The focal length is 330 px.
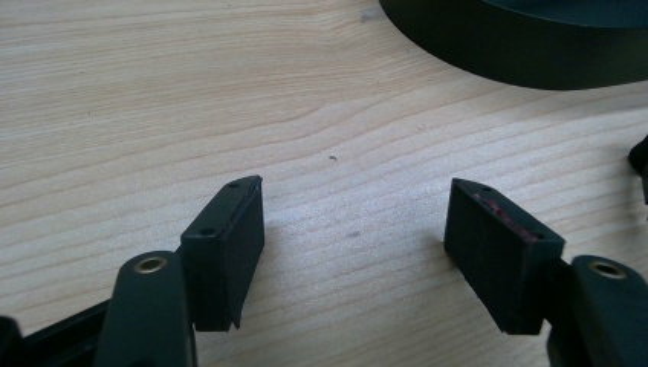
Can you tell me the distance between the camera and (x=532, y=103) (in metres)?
0.139

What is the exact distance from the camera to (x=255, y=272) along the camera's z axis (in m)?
0.102

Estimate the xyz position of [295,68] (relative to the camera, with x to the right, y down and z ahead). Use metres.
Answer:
(-0.013, -0.051, 0.147)

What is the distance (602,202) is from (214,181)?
0.449ft

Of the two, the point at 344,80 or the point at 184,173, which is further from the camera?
the point at 344,80

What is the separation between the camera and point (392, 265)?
10.3cm

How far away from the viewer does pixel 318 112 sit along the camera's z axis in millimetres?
134

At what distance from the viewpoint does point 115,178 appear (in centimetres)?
11.7

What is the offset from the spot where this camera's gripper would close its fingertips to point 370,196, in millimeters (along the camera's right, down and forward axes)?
(6, -3, 2)

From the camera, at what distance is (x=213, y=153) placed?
123mm

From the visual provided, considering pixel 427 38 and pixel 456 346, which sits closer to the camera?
pixel 456 346

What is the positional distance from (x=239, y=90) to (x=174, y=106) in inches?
1.05

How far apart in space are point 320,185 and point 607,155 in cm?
11.1

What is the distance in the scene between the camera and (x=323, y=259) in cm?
10.4

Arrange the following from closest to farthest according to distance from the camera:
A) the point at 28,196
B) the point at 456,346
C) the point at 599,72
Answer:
the point at 456,346 → the point at 28,196 → the point at 599,72

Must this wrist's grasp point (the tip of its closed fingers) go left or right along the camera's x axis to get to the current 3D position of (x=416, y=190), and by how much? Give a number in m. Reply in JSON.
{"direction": "right", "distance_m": 0.023}

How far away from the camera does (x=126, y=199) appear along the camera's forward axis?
11.3cm

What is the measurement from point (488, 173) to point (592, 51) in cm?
6.2

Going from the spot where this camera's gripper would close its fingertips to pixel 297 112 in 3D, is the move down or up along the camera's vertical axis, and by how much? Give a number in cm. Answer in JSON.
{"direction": "up", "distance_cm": 3.6}

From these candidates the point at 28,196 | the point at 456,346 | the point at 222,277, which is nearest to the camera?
the point at 222,277

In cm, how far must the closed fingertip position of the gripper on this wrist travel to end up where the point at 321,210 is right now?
1.1

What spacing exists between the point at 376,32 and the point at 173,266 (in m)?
0.143

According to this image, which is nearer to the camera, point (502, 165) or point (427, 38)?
point (502, 165)

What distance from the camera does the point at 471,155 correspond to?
125mm

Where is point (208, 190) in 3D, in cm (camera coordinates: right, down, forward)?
(-4.0, 0.2, 11.6)

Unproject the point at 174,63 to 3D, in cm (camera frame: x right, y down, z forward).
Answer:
(-6.7, -5.4, 14.8)

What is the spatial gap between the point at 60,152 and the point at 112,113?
0.023m
